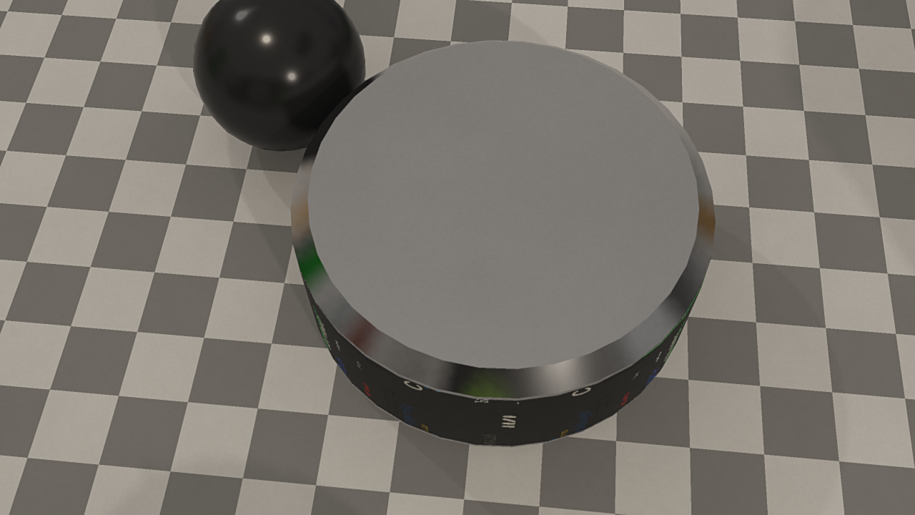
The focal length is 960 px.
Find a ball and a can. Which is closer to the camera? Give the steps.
Ball: at (276, 68), depth ≈ 20.6 cm
Can: at (502, 239), depth ≈ 18.4 cm
Comparison: 18.4 < 20.6
Answer: can
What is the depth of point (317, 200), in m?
0.19
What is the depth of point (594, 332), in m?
0.17
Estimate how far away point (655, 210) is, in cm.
18.7
